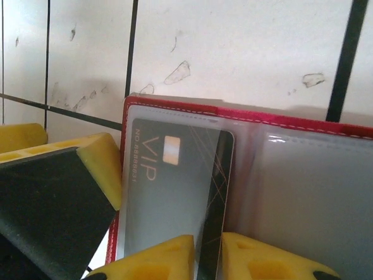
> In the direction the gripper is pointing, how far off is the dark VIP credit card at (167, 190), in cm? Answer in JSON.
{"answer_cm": 1.9}
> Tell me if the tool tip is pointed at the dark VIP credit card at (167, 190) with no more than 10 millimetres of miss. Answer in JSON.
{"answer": false}
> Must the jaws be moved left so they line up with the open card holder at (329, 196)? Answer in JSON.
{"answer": false}
